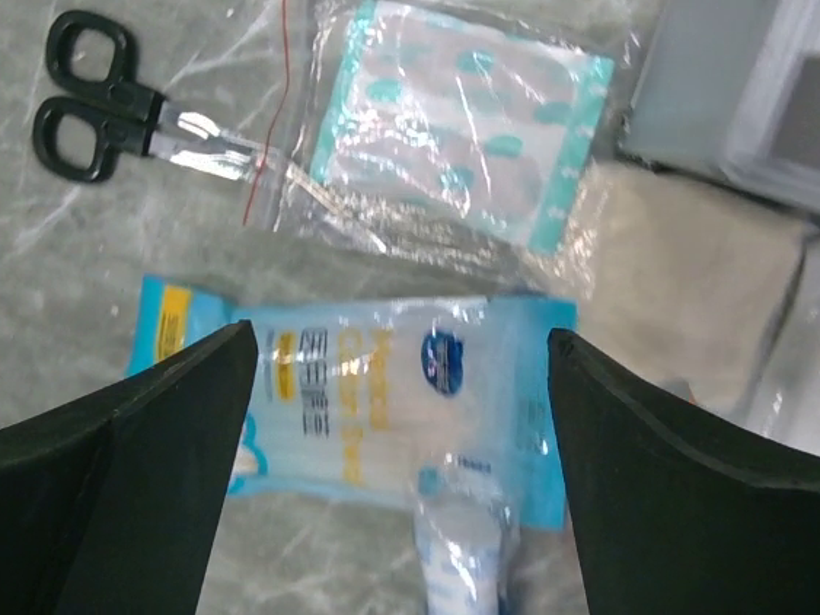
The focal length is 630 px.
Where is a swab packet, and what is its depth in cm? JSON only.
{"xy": [402, 381], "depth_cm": 22.8}
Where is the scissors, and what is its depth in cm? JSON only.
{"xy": [128, 111], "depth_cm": 23.3}
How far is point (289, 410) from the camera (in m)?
0.233
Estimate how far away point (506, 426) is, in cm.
23.1
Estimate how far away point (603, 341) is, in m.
0.219
